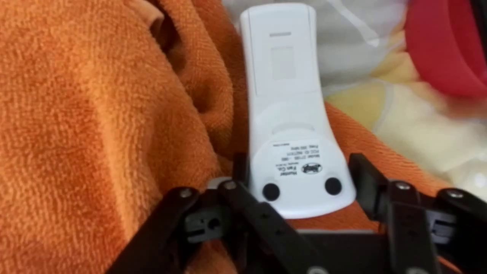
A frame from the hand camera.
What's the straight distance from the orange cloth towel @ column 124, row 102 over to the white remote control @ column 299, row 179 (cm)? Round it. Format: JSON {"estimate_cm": 9}
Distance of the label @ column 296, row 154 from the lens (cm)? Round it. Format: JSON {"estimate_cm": 15}
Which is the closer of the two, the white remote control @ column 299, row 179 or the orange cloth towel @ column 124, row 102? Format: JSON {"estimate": "orange cloth towel"}
